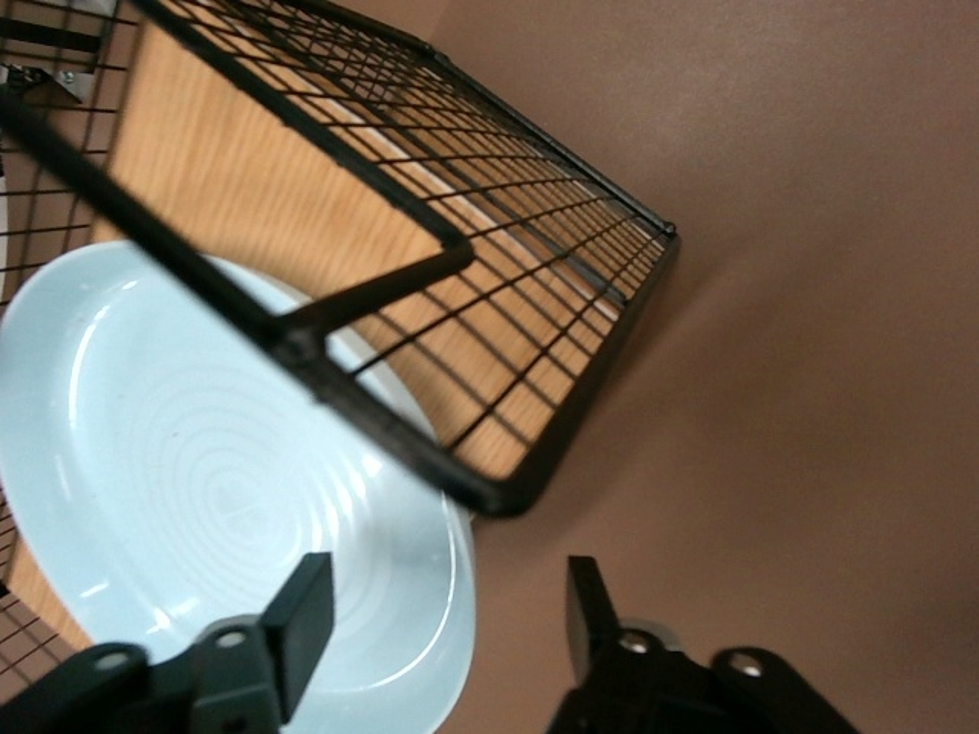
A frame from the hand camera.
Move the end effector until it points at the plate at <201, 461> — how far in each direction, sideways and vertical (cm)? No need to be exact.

The planar move that aligns the end effector with the plate at <201, 461> is 9 cm to the left and 2 cm up.

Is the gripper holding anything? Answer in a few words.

No, its jaws are open

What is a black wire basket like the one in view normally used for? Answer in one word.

Storage

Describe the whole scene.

A black wire-mesh basket with a wooden base sits on a brown surface. Pale blue dishware is resting partly inside it, tilted against the frame. The two black jaws of a gripper reach in from the bottom edge.

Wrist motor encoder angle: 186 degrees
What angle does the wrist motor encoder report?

186 degrees

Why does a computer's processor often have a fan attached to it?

The fan carries heat away so the processor does not overheat.

